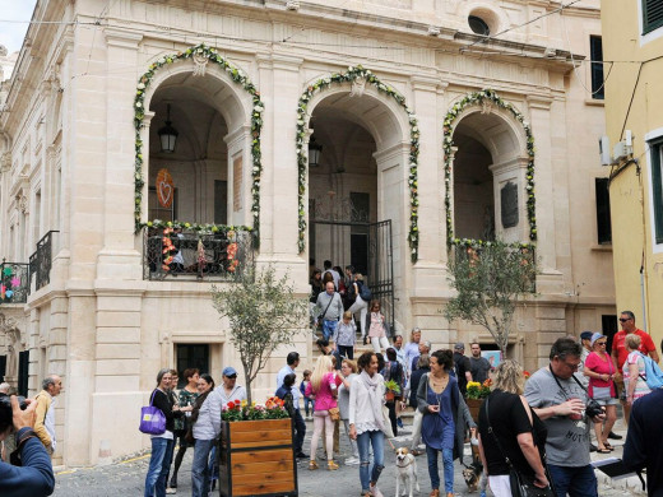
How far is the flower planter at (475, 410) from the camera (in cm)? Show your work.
Endpoints: (475, 399), (475, 423)
True size ≈ 37.1 cm
Apparent size = 423 − 399 = 24 px
Focal length ≈ 840 px
Distance = focal length × true size / apparent size = 840 × 37.1 / 24 = 1298.5 cm
